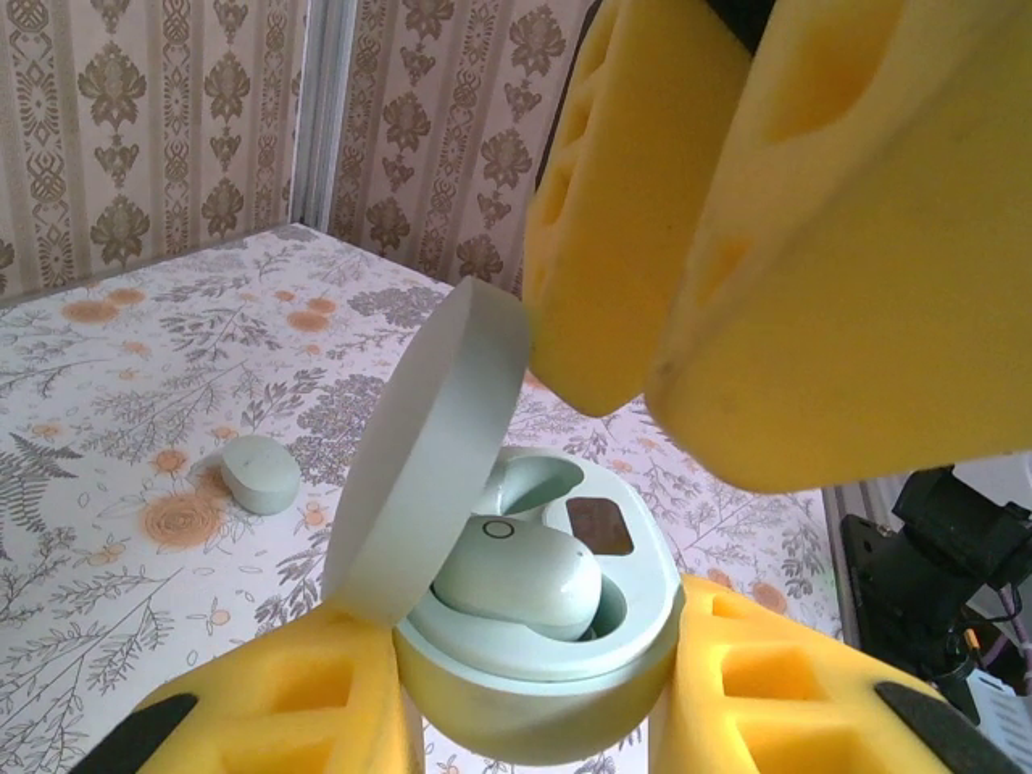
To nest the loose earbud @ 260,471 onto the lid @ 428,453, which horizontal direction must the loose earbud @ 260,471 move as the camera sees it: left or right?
right
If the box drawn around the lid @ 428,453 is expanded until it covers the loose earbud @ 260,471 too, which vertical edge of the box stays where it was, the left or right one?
right
